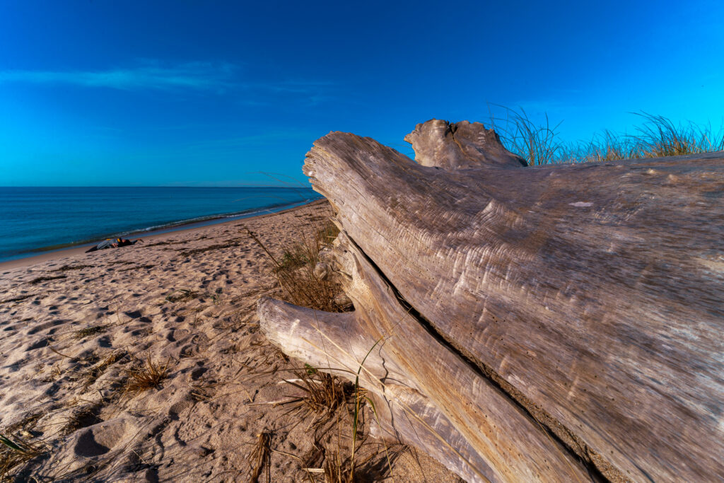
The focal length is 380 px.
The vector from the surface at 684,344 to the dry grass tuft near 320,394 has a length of 1301 mm.
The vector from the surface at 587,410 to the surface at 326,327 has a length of 979 mm.
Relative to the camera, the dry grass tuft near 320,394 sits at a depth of 1691 mm.
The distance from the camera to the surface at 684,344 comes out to 1019 mm.
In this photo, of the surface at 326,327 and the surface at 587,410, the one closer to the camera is the surface at 587,410.
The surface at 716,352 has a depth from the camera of 987 mm.
